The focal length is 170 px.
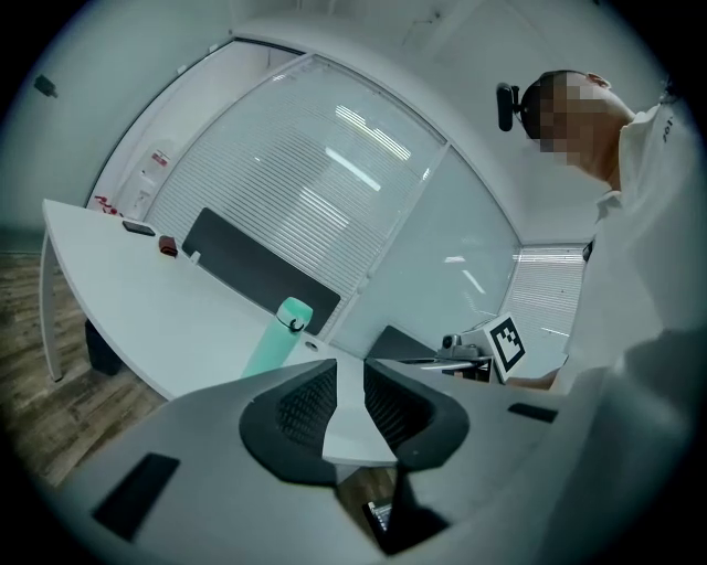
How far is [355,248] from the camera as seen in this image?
2.823 feet

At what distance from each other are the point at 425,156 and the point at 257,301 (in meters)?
1.365

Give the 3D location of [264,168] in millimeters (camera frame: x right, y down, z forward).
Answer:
(-451, -566, 698)

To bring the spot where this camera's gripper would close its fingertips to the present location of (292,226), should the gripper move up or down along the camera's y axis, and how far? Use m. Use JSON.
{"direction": "up", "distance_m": 0.310}

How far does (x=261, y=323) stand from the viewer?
600 mm

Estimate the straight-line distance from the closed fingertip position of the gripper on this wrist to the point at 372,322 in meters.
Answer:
0.841

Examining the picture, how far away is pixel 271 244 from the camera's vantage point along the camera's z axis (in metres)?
0.744

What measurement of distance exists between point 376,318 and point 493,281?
1.141m

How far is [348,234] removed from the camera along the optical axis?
2.770 ft

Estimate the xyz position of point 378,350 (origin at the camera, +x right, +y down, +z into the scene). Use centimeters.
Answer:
(14.3, 41.0, 91.2)

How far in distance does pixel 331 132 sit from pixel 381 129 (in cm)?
33.2

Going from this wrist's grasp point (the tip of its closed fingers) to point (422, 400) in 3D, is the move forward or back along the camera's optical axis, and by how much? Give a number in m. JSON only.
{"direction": "back", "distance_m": 0.052}

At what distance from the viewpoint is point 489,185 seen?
1.126 m

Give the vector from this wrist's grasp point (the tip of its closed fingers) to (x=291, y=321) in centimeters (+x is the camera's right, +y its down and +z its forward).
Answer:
(-11.7, 2.1, 16.6)

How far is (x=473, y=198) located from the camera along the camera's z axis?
1.081 meters

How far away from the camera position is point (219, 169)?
62.9 cm

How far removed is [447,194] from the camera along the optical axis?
1.006 meters

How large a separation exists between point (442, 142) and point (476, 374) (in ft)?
4.975

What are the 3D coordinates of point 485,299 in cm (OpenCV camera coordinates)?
(111.3, 17.2, 119.2)

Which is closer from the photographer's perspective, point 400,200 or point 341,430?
point 341,430

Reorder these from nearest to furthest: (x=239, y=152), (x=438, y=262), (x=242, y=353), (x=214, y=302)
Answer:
1. (x=242, y=353)
2. (x=214, y=302)
3. (x=239, y=152)
4. (x=438, y=262)

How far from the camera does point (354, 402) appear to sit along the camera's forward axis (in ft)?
1.534

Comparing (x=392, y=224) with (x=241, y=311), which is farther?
(x=392, y=224)

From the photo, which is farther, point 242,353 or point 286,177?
point 286,177

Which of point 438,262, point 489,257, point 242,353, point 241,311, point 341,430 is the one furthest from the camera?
point 489,257

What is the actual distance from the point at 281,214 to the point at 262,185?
0.603ft

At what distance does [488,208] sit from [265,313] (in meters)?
1.802
